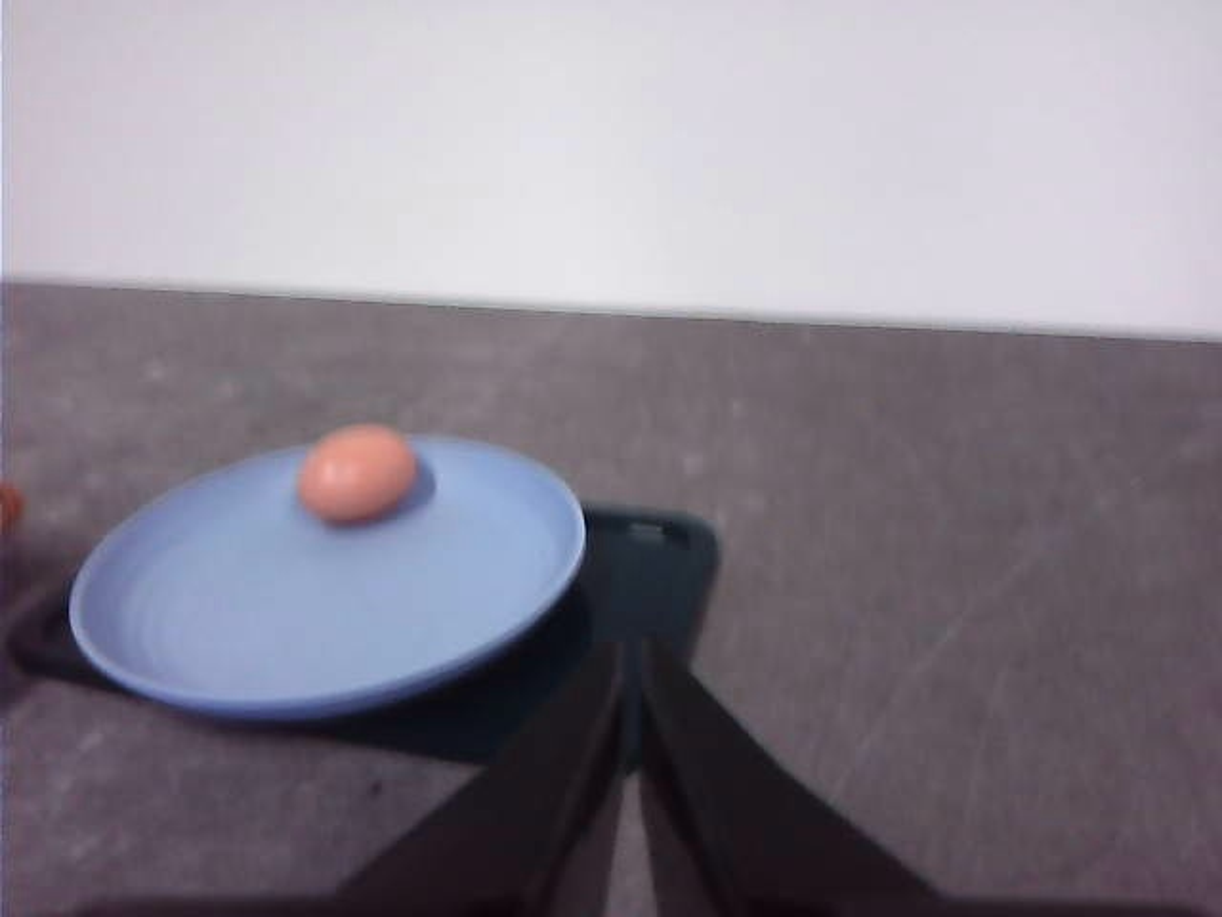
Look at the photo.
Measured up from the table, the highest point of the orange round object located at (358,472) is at 46 mm.
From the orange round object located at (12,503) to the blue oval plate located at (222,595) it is 85 mm.
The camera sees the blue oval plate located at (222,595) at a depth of 364 mm.
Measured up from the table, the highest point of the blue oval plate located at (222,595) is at 34 mm.
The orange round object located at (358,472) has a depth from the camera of 399 mm.
